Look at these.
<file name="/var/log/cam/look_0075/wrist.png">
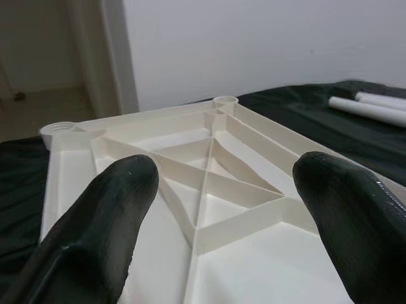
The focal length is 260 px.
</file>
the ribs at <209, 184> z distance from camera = 302 millimetres
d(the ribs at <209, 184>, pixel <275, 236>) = 96 millimetres
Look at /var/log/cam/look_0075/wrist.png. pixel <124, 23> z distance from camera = 471 millimetres
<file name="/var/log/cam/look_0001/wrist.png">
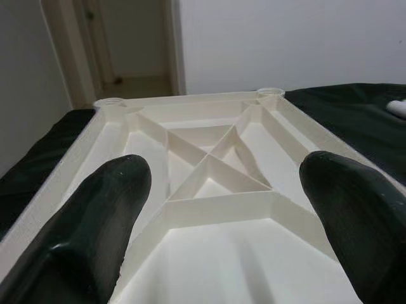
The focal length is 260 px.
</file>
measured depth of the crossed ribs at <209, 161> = 303 millimetres
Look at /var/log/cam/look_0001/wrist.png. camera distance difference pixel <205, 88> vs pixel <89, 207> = 509 millimetres
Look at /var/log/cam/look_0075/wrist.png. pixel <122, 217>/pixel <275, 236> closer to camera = Pixel <122, 217>
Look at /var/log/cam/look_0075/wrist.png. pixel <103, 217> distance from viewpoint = 62 millimetres
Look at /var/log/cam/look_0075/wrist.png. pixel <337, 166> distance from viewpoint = 80 millimetres
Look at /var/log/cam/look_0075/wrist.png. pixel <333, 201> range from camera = 78 millimetres
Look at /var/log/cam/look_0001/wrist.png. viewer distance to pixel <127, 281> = 182 millimetres
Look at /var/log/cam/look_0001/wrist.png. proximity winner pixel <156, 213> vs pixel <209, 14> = Pixel <156, 213>
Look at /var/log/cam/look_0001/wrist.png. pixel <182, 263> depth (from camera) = 199 millimetres
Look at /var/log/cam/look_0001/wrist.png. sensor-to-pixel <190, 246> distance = 213 millimetres
